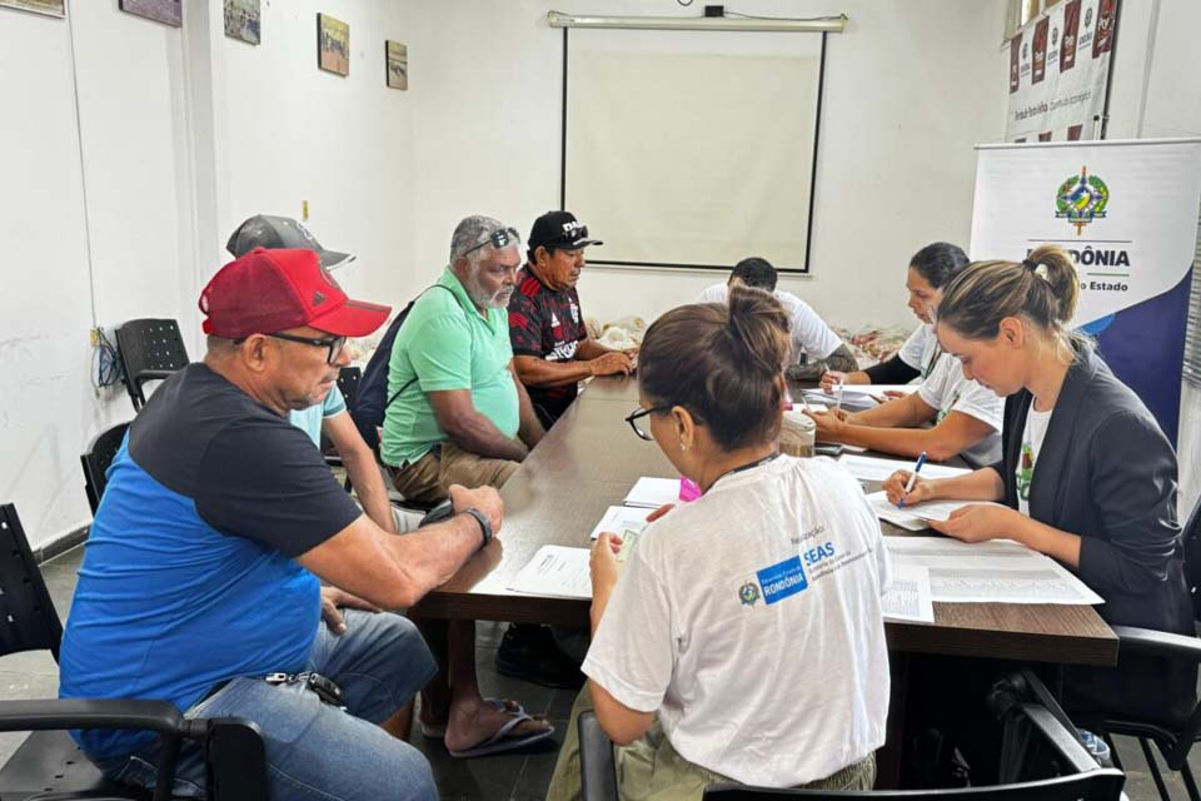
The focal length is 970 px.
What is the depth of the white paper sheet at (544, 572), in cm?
158.2
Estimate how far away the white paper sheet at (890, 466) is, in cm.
230.3
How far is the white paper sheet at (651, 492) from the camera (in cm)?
202.9
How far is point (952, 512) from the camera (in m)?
1.938
